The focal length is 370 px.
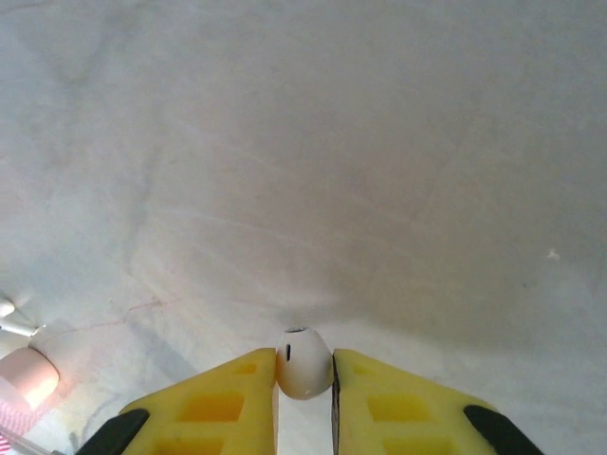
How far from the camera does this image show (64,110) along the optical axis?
110 millimetres

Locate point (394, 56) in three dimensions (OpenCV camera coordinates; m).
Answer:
(0.016, -0.029, 0.063)

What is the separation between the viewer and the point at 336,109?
0.238ft

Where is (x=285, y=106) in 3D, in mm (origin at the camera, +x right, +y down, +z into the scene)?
(-3, -25, 77)

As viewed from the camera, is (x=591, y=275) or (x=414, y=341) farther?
(x=414, y=341)

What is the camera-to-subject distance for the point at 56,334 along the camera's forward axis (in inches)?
8.71

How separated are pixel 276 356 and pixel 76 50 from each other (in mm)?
93

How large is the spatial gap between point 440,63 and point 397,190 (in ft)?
0.08

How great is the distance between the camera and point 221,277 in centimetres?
11.7

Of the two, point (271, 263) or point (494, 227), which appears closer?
point (494, 227)

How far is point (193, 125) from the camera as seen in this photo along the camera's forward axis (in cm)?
9.1

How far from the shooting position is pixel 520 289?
7.5cm

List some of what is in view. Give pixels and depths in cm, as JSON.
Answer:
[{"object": "white earbud", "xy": [303, 363], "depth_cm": 8.3}]

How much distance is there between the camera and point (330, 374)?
0.09 m

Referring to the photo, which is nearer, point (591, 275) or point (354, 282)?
point (591, 275)

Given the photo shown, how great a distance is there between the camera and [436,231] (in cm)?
7.6

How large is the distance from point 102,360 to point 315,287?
0.17m

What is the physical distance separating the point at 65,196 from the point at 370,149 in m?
0.12
